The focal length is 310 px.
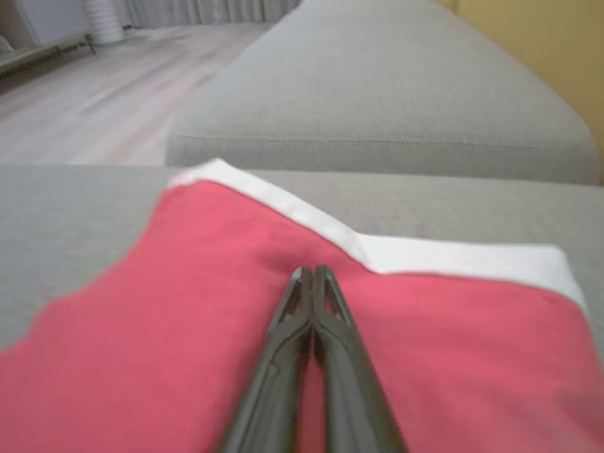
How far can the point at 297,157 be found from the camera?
1.235 ft

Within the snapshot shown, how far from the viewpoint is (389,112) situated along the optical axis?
373 mm

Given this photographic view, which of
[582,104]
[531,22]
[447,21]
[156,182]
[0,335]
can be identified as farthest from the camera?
[447,21]

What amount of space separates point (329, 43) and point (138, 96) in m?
1.384

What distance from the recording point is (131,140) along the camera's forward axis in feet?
3.966

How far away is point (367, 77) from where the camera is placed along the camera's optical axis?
427mm

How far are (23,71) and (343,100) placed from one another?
9.546ft

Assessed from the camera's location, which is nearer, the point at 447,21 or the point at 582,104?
the point at 582,104

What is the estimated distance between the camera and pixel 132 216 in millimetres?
191

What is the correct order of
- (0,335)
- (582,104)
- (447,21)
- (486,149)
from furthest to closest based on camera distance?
1. (447,21)
2. (582,104)
3. (486,149)
4. (0,335)

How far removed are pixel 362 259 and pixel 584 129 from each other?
0.405 m

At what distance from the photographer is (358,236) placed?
147mm

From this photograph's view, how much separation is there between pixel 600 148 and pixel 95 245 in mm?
538

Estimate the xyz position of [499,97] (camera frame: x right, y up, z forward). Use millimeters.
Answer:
(245, 160, 389)

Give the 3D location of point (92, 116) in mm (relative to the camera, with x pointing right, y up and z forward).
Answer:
(-934, 489, 1431)

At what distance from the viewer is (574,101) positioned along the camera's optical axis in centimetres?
43.6

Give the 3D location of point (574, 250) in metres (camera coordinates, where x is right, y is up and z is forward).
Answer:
(0.141, -0.012, 0.154)

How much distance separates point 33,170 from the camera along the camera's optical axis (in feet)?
0.863

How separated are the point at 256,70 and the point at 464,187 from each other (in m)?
0.390

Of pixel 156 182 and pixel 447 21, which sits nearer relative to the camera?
pixel 156 182

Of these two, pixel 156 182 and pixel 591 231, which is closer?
pixel 591 231

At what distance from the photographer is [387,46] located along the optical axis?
21.28 inches

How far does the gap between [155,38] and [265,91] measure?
2.971 metres
